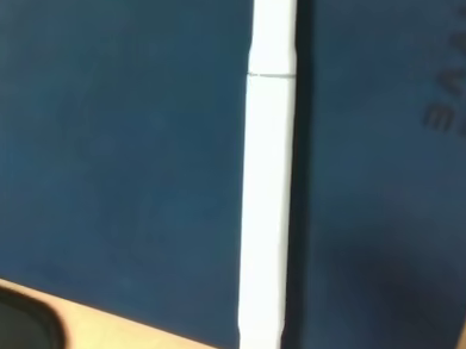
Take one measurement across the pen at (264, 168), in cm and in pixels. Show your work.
Real size ≈ 1.5 cm
Edges: (244, 168), (291, 170)
Size in the image = √((291 - 244)² + (170 - 168)²) = 47 px
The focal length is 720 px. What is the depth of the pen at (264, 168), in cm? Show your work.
Depth = focal length × real size / size in the image = 720 × 1.5 / 47 = 23.0 cm
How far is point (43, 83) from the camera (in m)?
0.26
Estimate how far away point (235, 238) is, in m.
0.25
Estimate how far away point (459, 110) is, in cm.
23.6
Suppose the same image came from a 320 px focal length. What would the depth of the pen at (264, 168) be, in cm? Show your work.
Depth = focal length × real size / size in the image = 320 × 1.5 / 47 = 10.2 cm
